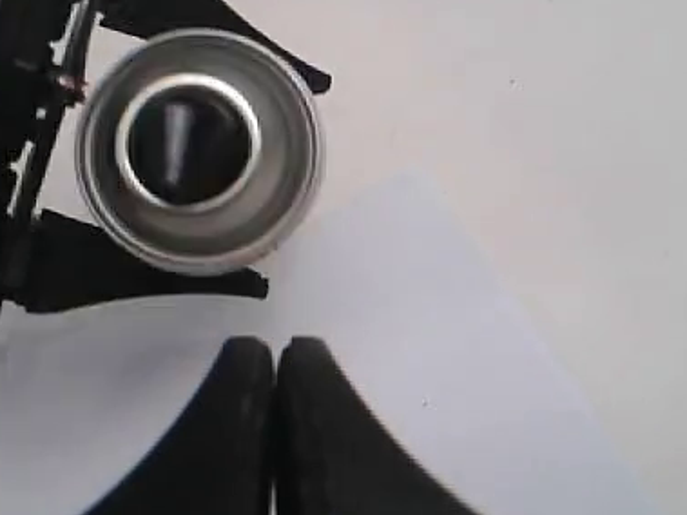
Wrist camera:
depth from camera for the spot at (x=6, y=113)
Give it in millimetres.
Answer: ~241 millimeters
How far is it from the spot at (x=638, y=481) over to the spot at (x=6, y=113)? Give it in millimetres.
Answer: ~242 millimeters
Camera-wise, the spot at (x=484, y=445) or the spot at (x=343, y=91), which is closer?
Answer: the spot at (x=484, y=445)
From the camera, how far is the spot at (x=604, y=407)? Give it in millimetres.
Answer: ~346 millimeters
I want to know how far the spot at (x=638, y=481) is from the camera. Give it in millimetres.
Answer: ~326 millimeters
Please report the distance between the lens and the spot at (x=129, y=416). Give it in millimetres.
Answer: ~381 millimeters
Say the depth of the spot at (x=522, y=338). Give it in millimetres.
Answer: ~370 millimeters
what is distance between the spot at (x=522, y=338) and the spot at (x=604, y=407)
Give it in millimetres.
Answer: ~41 millimeters
